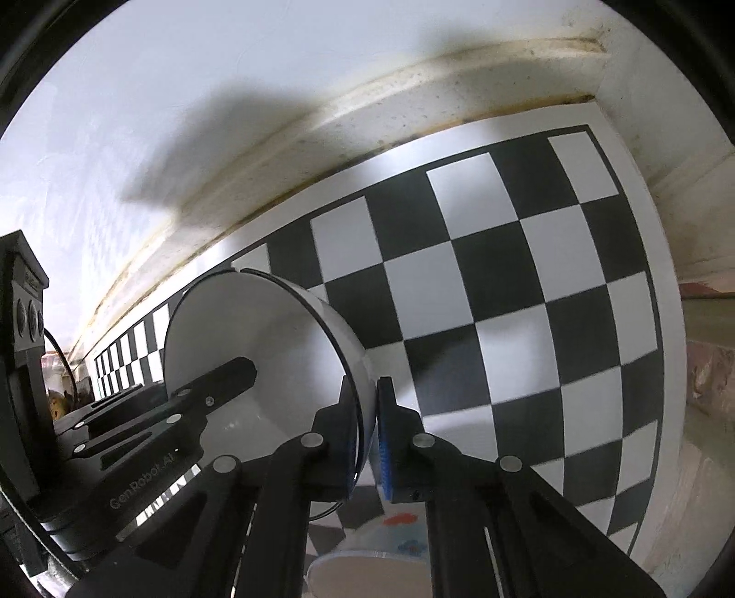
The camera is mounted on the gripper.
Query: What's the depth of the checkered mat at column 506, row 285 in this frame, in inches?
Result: The range from the camera to the checkered mat at column 506, row 285 is 5.2 in.
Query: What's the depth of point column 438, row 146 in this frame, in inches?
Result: The range from the camera to point column 438, row 146 is 5.7 in.
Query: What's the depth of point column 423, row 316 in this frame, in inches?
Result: The range from the camera to point column 423, row 316 is 5.9 in.
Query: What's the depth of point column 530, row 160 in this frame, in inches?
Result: The range from the camera to point column 530, row 160 is 4.9 in.
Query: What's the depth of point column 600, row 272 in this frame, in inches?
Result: The range from the camera to point column 600, row 272 is 4.4 in.
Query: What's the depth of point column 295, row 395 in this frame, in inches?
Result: The range from the camera to point column 295, row 395 is 6.4 in.
